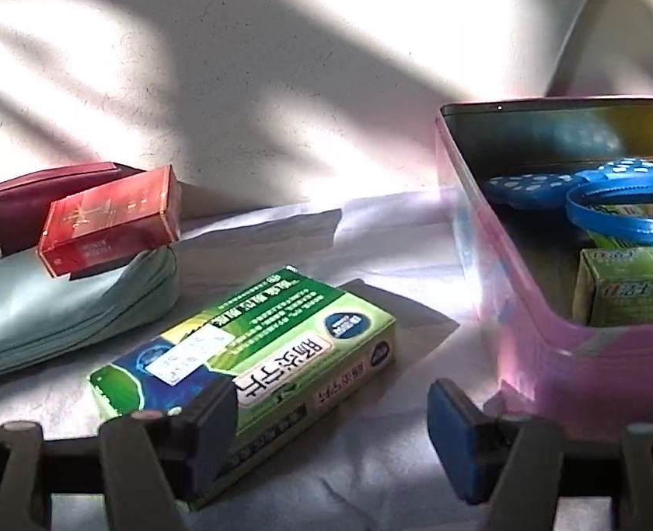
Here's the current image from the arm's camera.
Checking: how far is the pink tin @ (x=642, y=370) from the green medicine box @ (x=253, y=362)?
[A] 2 in
[B] 1 in
[C] 6 in
[D] 3 in
C
how far past the pink tin @ (x=642, y=370) is the red box @ (x=113, y=222), depth-wise
[A] 1 in
[B] 6 in
[C] 2 in
[D] 4 in
B
Depth of the teal pencil pouch @ (x=12, y=323) from the viewer?
[A] 17 in
[B] 8 in
[C] 12 in
C
